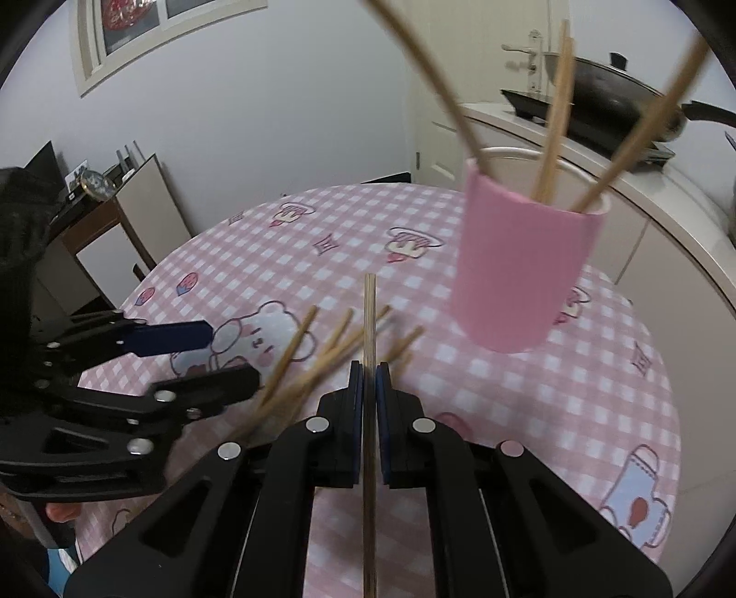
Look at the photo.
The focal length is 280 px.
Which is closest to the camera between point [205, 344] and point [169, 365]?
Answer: Point [205, 344].
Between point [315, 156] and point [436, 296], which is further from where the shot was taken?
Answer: Point [315, 156].
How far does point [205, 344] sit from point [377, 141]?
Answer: 1618 mm.
